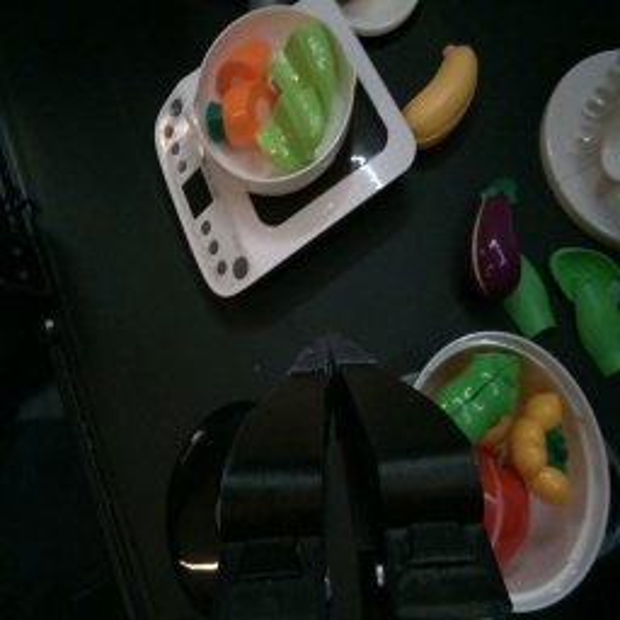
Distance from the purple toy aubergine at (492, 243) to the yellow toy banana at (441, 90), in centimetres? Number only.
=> 11.6
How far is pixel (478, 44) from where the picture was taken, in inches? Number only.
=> 14.6
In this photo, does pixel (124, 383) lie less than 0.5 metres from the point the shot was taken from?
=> Yes
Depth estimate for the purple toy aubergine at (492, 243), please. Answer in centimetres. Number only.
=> 28.5
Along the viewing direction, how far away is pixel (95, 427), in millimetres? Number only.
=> 318
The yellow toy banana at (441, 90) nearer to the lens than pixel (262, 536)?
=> No
